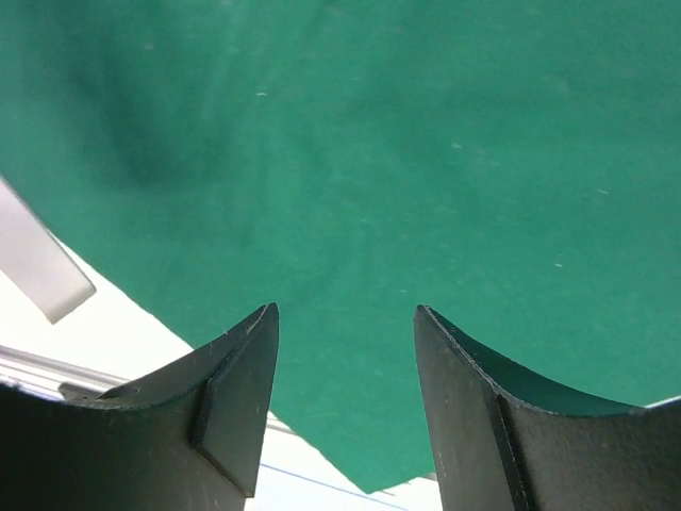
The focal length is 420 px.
Distance from camera to the point at column 561, row 23: does it exceed 110 mm? Answer: yes
Say the depth of the point at column 289, row 31. Answer: about 215 mm
Which is farther away in this picture, the point at column 421, row 220 or the point at column 23, row 328? Answer: the point at column 23, row 328
Find the depth of the point at column 448, row 55. Answer: about 194 mm
Checking: how far is the point at column 544, row 63 from my camera right now? Answer: about 182 mm
Depth to the point at column 47, row 138, please. Answer: about 329 mm
